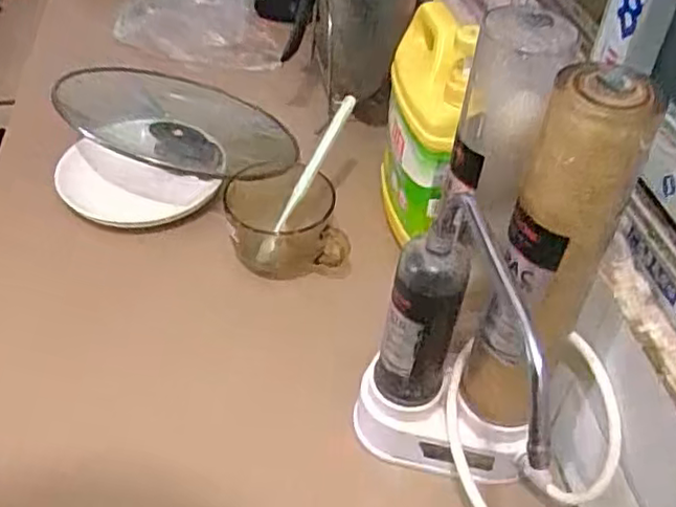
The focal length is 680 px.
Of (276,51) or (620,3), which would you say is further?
(276,51)

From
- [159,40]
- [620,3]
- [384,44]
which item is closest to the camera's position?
[620,3]

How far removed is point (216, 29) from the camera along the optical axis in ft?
3.196

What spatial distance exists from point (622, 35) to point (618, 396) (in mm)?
238

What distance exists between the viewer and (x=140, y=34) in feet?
3.396

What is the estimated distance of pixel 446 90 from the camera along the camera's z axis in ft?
1.861

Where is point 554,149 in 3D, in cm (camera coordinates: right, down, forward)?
(11.2, -5.4, 35.4)

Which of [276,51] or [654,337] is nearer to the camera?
[654,337]

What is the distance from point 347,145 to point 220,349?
1.876 ft

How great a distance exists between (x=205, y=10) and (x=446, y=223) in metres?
0.737

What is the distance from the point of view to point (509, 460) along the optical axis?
0.513m

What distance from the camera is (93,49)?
144.8 cm

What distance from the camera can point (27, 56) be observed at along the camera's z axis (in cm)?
154.2

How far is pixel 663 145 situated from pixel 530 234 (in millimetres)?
130

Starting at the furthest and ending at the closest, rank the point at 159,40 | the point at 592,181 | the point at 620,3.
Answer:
the point at 159,40 > the point at 620,3 > the point at 592,181

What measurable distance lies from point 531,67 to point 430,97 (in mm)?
225

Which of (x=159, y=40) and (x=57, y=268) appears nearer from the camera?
(x=159, y=40)

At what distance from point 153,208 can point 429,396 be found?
1.390ft

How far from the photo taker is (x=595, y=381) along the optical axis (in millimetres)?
472

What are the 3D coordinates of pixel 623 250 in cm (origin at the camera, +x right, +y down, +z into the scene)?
(19.1, -0.2, 45.8)

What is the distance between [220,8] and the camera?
3.242 ft

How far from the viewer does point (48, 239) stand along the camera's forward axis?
4.046 ft

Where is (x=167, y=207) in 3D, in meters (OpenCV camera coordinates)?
(-0.192, -0.051, 0.774)
